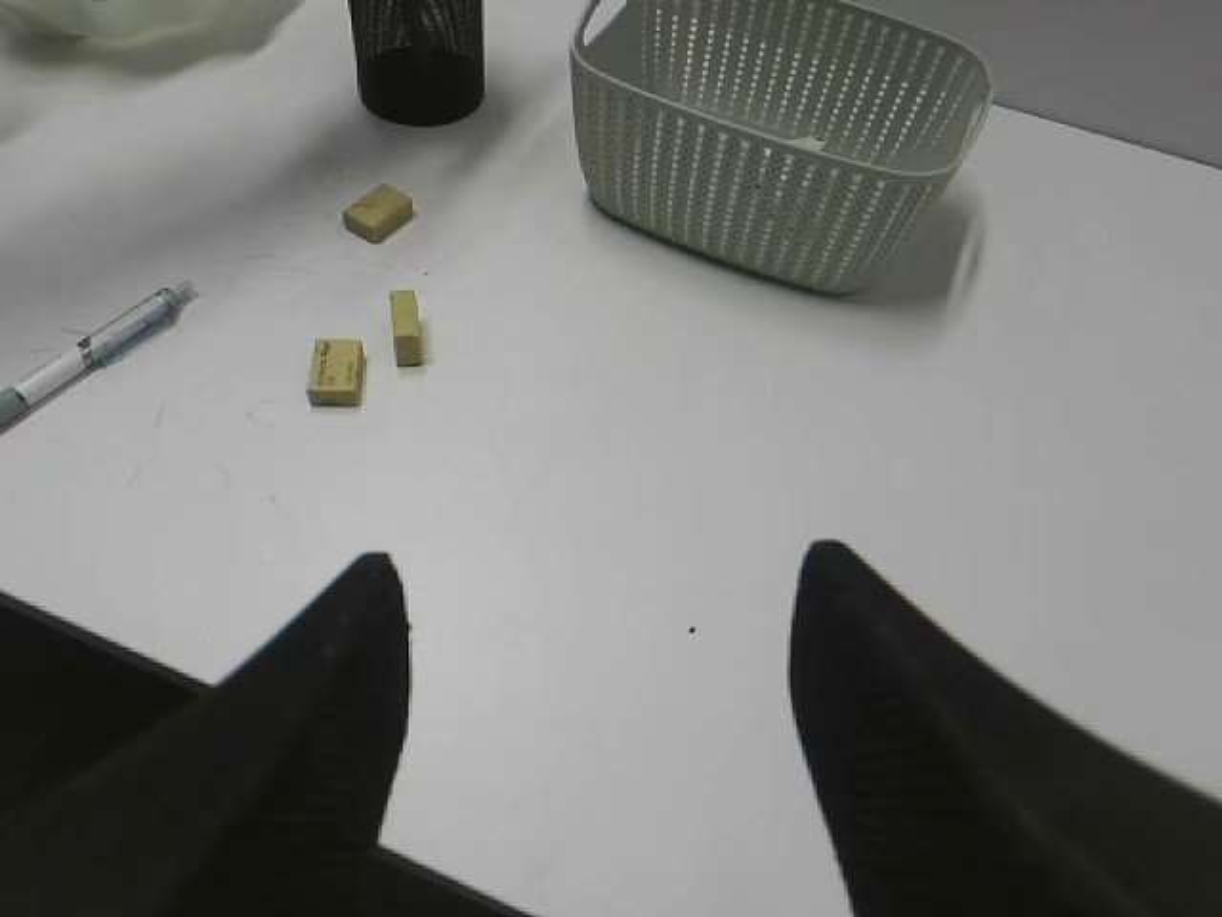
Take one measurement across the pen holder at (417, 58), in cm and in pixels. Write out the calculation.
Real span ~ 7.4 cm
Opposite edges: (356, 63), (484, 63)
Span in the image = 484 - 356 = 128 px
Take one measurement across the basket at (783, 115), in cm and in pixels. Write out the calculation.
Real span ~ 19.1 cm
Opposite edges: (570, 58), (945, 189)
Span in the image = sqrt((945 - 570)**2 + (189 - 58)**2) = 397 px
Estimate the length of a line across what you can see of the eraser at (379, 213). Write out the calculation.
Real span ~ 3.5 cm
Opposite edges: (354, 232), (406, 193)
Span in the image = sqrt((406 - 354)**2 + (232 - 193)**2) = 65 px
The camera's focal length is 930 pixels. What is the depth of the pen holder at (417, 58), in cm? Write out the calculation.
Distance from the camera = focal length * real span / span in the image = 930 * 7.4 / 128 = 53.8 cm
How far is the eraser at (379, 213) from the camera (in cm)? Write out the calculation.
Distance from the camera = focal length * real span / span in the image = 930 * 3.5 / 65 = 50.1 cm
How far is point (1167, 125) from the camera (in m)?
0.62
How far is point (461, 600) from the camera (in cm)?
37.1
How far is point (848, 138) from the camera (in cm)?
56.9
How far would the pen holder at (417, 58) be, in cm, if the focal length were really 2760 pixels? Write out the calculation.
Distance from the camera = focal length * real span / span in the image = 2760 * 7.4 / 128 = 159.6 cm
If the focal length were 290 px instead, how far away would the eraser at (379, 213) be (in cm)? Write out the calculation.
Distance from the camera = focal length * real span / span in the image = 290 * 3.5 / 65 = 15.6 cm
